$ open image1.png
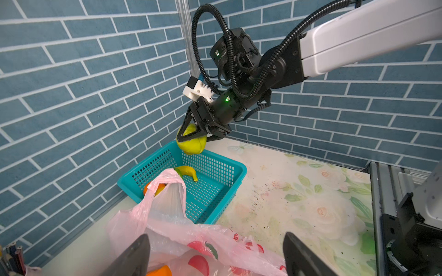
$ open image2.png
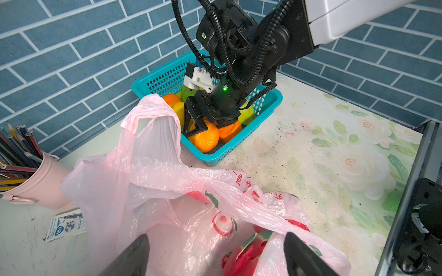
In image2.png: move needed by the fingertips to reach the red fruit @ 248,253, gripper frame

Relative to the jaws and in their own frame, the red fruit @ 248,253 is 0.054 m right, 0.152 m down and 0.086 m forward.

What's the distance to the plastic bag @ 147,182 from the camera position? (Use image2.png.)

The plastic bag @ 147,182 sits 0.211 m from the camera.

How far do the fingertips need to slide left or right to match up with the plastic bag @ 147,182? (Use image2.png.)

Measured left/right from the fingertips, the plastic bag @ 147,182 sits 0.089 m left.

